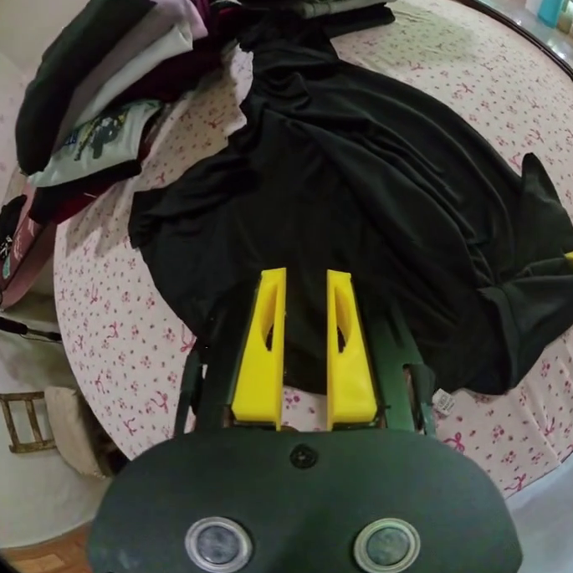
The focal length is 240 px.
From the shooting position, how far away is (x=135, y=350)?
267mm

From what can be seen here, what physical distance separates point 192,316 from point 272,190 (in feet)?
0.531

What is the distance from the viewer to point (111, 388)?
10.81 inches

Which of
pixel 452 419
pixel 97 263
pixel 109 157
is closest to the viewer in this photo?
pixel 452 419

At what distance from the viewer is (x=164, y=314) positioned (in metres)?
0.259

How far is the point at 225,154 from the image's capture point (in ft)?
0.884

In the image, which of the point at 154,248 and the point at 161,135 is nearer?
the point at 154,248

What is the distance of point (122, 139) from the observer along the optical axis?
25.1 centimetres

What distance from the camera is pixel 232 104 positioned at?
28.9 centimetres

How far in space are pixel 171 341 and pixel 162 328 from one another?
0.020m

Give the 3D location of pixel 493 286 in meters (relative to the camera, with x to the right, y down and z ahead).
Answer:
(0.194, 0.003, 0.168)

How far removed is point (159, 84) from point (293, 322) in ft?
1.400

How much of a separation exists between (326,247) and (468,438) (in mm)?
239

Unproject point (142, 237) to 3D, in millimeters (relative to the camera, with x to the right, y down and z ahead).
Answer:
(-196, -62, 283)

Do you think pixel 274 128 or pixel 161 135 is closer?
pixel 274 128

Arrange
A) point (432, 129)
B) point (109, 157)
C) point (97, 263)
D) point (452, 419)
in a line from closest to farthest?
point (452, 419) < point (432, 129) < point (109, 157) < point (97, 263)

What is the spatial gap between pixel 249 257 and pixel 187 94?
0.367 meters

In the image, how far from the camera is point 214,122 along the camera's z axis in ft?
0.957

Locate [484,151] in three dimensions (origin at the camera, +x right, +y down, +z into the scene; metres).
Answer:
(0.224, -0.151, 0.178)

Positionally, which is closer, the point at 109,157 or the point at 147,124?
the point at 109,157

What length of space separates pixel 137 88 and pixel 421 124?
0.427 meters

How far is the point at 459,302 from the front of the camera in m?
0.176

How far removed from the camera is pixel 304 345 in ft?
0.686
